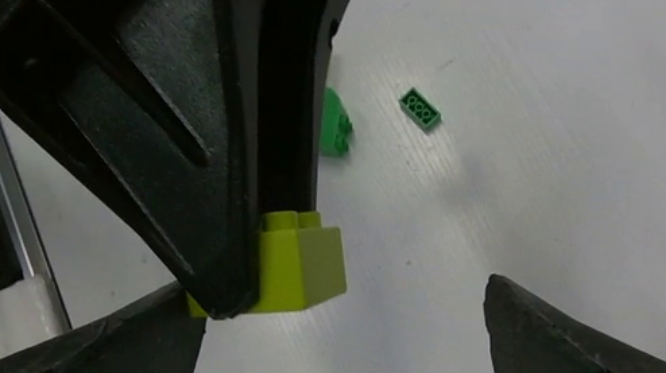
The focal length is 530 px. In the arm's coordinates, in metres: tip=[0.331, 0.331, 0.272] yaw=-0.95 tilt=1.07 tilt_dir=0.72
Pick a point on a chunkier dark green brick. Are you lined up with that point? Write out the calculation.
Chunkier dark green brick: pixel (339, 128)
Spot straight below the gripper: (343, 286)
Error right in the picture ≈ -0.056 m
Error up in the picture ≈ 0.135 m
Picture right, in the arm's axes = (cos(yaw), sin(yaw)) = (cos(-0.95), sin(-0.95)) = (0.582, -0.813)
Picture up, in the arm's axes = (-sin(yaw), cos(yaw)) = (0.813, 0.582)
Move = error right × picture right + error up × picture up = -0.056 × (0.582, -0.813) + 0.135 × (0.813, 0.582) = (0.077, 0.124) m
New position = tip + move = (0.331, 0.331) + (0.077, 0.124) = (0.408, 0.455) m
Length of the move = √(0.077² + 0.124²) = 0.146 m
Lined up (within 0.02 m)? 0.146 ≥ 0.02, so no
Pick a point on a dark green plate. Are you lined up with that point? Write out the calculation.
Dark green plate: pixel (418, 107)
Spot straight below the gripper: (343, 286)
Error right in the picture ≈ 0.003 m
Error up in the picture ≈ 0.154 m
Picture right, in the arm's axes = (cos(yaw), sin(yaw)) = (cos(-0.95), sin(-0.95)) = (0.582, -0.813)
Picture up, in the arm's axes = (-sin(yaw), cos(yaw)) = (0.813, 0.582)
Move = error right × picture right + error up × picture up = 0.003 × (0.582, -0.813) + 0.154 × (0.813, 0.582) = (0.127, 0.087) m
New position = tip + move = (0.331, 0.331) + (0.127, 0.087) = (0.458, 0.418) m
Length of the move = √(0.127² + 0.087²) = 0.154 m
Lined up (within 0.02 m)? 0.154 ≥ 0.02, so no
